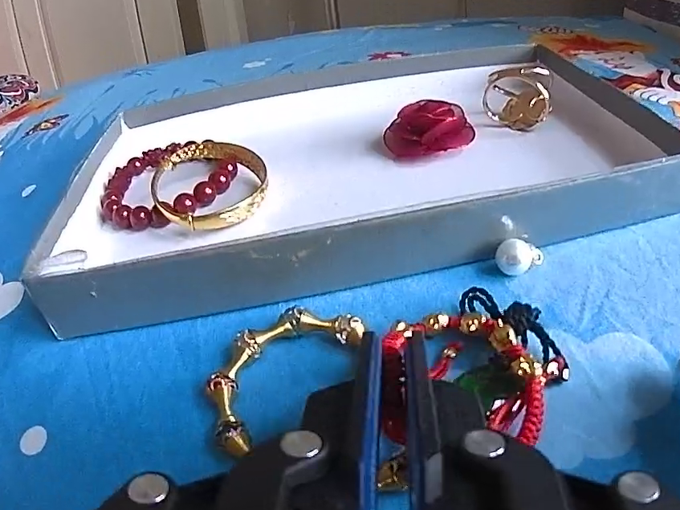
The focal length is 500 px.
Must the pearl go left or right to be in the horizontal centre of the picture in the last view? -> left
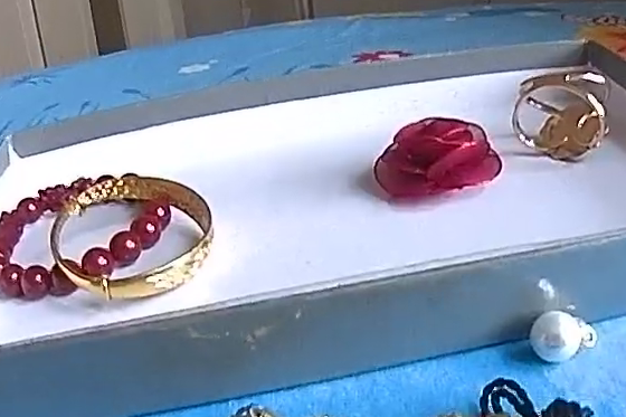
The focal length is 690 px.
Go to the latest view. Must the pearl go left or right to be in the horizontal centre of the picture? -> left
